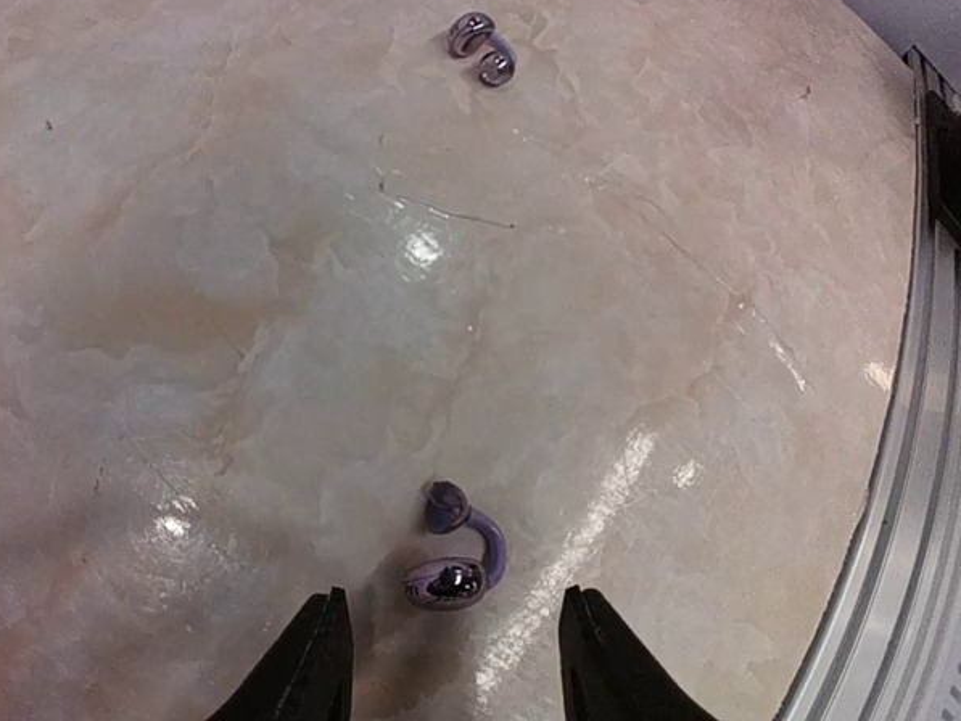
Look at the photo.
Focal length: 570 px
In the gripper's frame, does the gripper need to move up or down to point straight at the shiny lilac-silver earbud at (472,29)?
Up.
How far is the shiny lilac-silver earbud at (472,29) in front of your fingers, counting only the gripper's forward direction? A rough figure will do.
15 cm.
